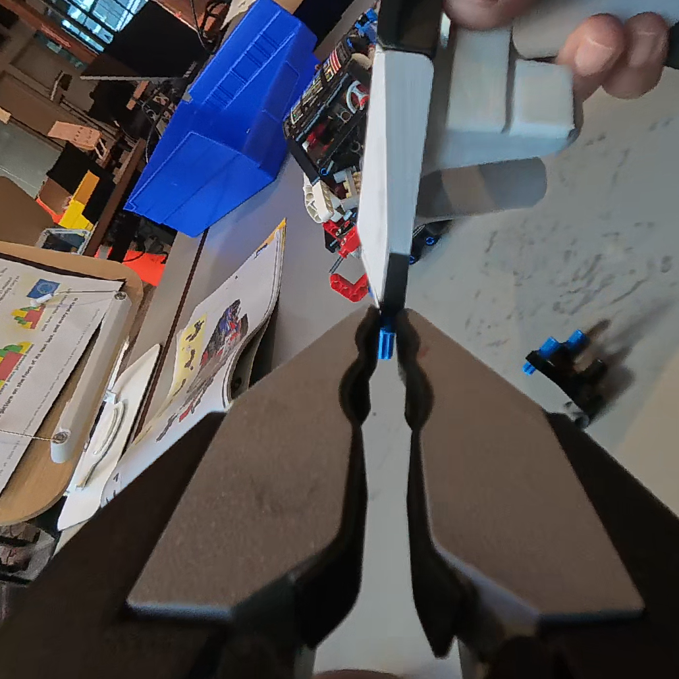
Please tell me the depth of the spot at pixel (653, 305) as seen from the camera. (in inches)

7.0

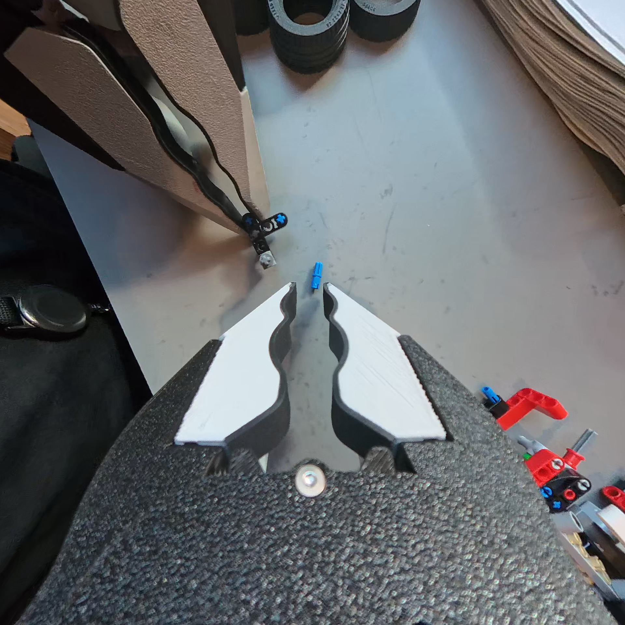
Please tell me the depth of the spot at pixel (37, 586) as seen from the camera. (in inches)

6.2

